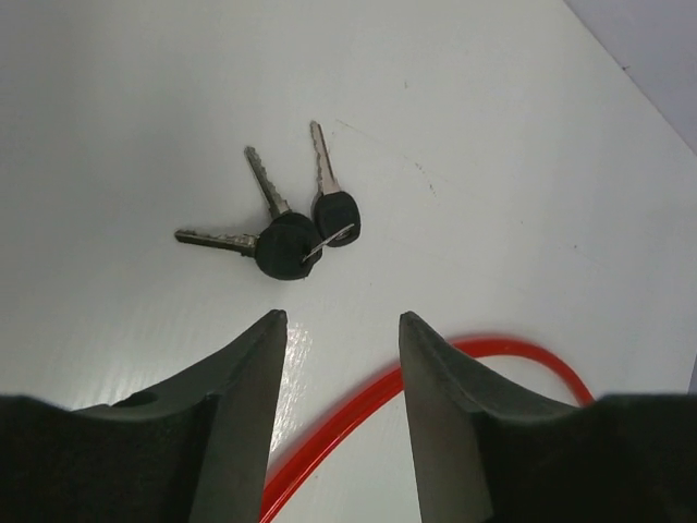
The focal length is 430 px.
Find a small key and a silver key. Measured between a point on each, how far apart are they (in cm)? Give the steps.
Small key: at (334, 211), depth ≈ 21.2 cm
Silver key: at (279, 206), depth ≈ 20.0 cm
Offset in the image plane ≈ 2.6 cm
Depth offset = 21.2 - 20.0 = 1.2 cm
Straight-line distance = √(offset in the image plane² + depth offset²) = √(2.6² + 1.2²) = 2.9 cm
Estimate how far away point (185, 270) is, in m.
0.184
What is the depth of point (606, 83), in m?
0.348
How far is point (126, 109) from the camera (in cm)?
16.5
